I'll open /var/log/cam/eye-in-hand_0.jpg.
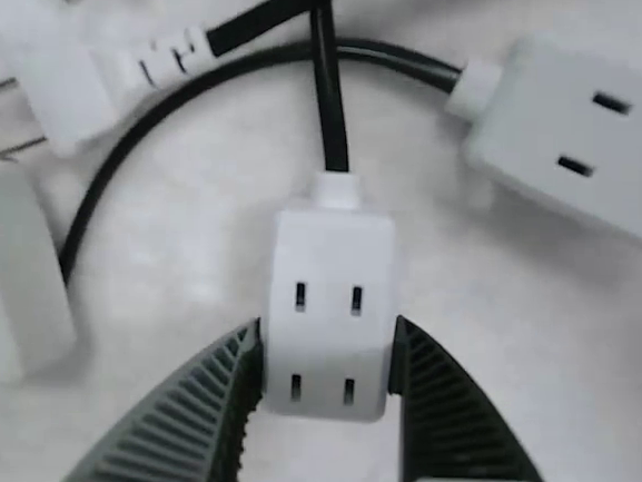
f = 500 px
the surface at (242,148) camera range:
103mm
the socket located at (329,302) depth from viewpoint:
105mm
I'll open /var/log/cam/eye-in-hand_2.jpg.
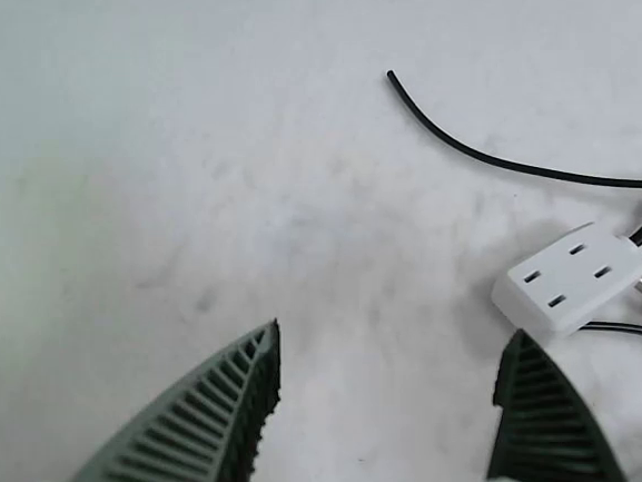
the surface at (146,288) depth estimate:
185mm
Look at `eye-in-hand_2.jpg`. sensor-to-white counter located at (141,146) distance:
203mm
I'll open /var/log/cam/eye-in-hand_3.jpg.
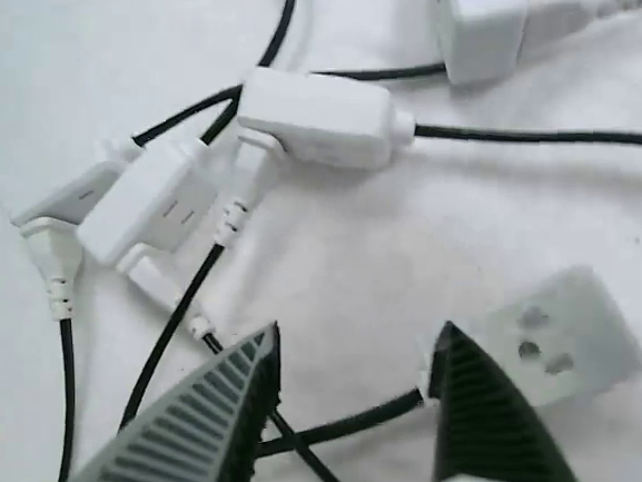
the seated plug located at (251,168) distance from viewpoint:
153mm
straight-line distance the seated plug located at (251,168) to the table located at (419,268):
58mm
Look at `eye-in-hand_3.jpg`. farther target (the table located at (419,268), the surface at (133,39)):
the surface at (133,39)
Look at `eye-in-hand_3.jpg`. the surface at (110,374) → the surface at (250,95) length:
102mm
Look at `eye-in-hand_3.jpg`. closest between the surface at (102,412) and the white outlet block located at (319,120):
the white outlet block located at (319,120)
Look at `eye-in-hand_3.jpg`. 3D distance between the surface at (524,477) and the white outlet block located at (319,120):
99mm
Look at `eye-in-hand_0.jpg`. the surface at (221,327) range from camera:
123mm
